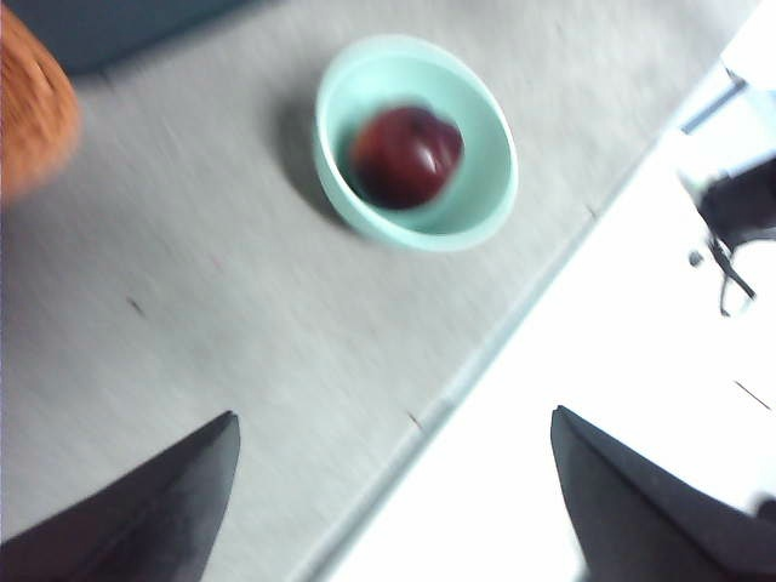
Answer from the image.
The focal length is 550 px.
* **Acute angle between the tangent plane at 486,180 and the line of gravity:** 24 degrees
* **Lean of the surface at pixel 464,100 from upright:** 14 degrees
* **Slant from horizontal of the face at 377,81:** 73 degrees
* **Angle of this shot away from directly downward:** 29 degrees
